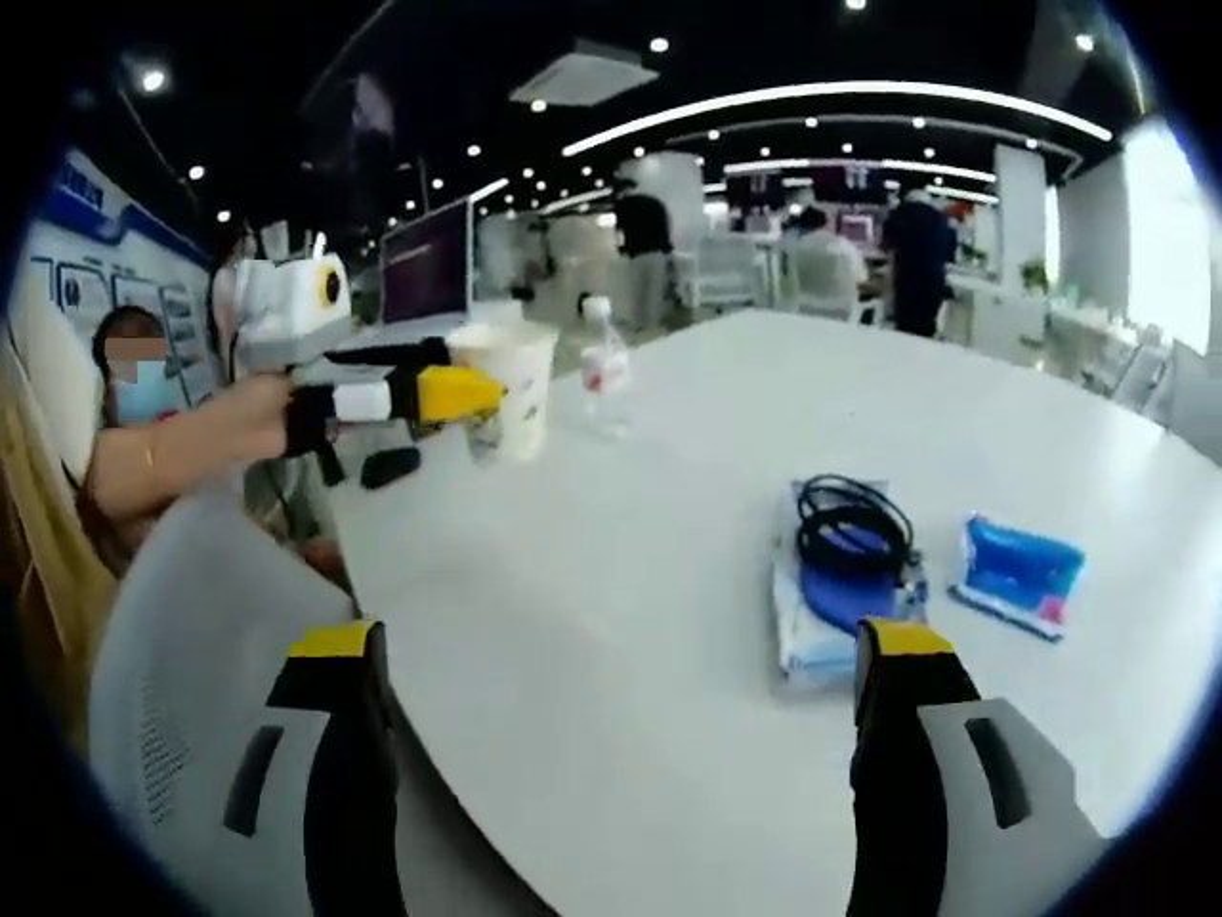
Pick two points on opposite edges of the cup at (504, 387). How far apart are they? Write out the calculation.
Actual span ≈ 8.8 cm
Endpoints: (502, 326), (508, 463)
Apparent span = √((508 - 502)² + (463 - 326)²) = 137 px
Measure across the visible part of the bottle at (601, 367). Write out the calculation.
Actual span ≈ 5.8 cm
Endpoints: (581, 369), (628, 366)
Apparent span = √((628 - 581)² + (369 - 366)²) = 47 px
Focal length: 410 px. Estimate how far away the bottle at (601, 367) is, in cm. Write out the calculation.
Distance from the camera = focal length · actual span / apparent span = 410 · 5.8 / 47 = 50.6 cm
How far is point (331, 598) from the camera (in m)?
0.277
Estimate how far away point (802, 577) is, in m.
0.269
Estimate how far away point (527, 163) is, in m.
4.270
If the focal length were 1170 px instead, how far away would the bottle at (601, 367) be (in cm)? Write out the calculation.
Distance from the camera = focal length · actual span / apparent span = 1170 · 5.8 / 47 = 144.4 cm
